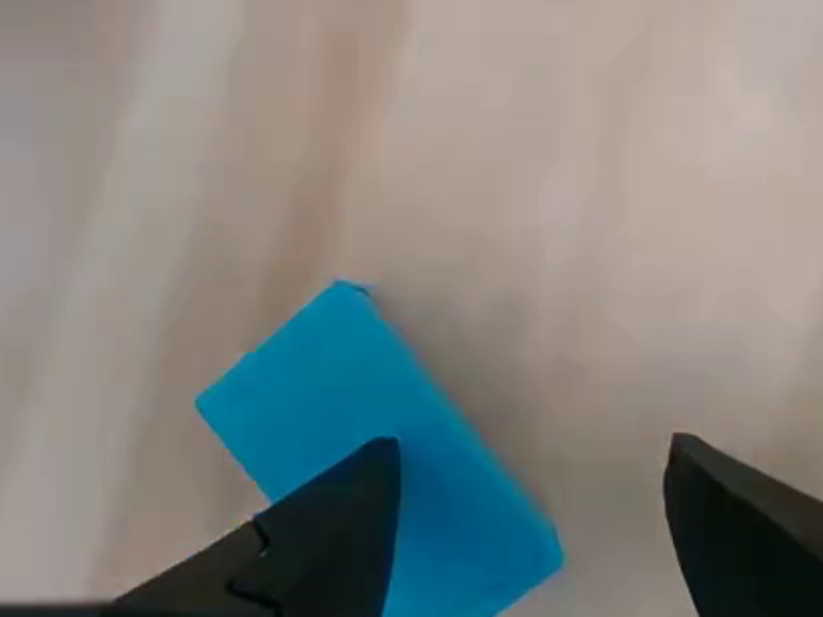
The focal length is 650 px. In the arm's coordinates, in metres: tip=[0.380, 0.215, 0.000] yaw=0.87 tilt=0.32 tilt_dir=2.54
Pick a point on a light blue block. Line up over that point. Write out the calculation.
Light blue block: pixel (331, 389)
Where the gripper would land: (537, 454)
Offset right in the picture ≈ -0.034 m
Offset up in the picture ≈ 0.013 m
Picture right, in the arm's axes = (cos(yaw), sin(yaw)) = (cos(0.87), sin(0.87)) = (0.645, 0.764)
Picture up, in the arm's axes = (-sin(yaw), cos(yaw)) = (-0.764, 0.645)
Move = offset right × picture right + offset up × picture up = -0.034 × (0.645, 0.764) + 0.013 × (-0.764, 0.645) = (-0.032, -0.018) m
Target = tip + move = (0.380, 0.215) + (-0.032, -0.018) = (0.348, 0.197) m
Length of the move = √((-0.032)² + (-0.018)²) = 0.037 m
Lined up already (within 0.02 m)? 0.037 ≥ 0.02, so no
